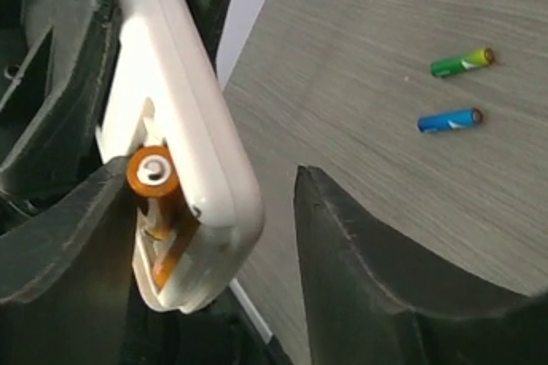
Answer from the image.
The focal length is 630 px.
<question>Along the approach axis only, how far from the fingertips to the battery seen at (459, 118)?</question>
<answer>14.9 centimeters forward.</answer>
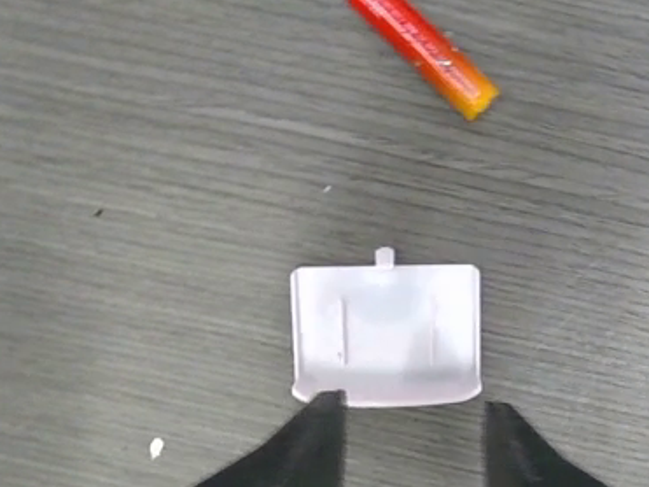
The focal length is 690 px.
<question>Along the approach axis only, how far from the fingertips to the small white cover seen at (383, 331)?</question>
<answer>3.2 centimeters forward.</answer>
